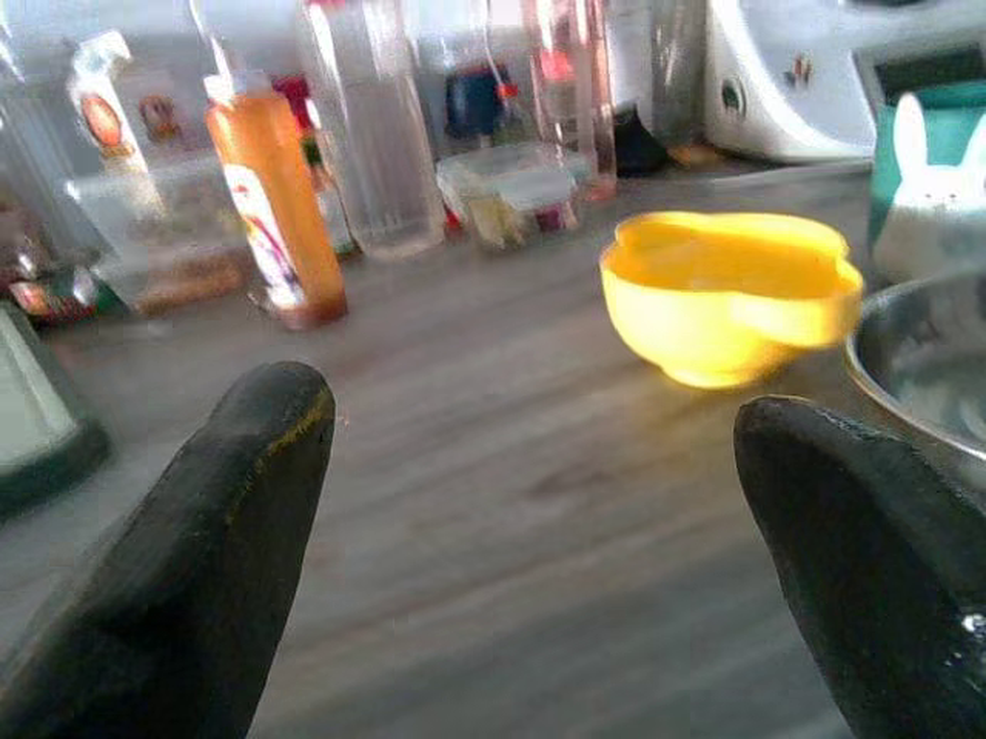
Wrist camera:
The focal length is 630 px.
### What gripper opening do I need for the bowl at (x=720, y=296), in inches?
The bowl at (x=720, y=296): about 4.3 inches.

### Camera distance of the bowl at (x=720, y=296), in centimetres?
The depth is 24.8 centimetres.

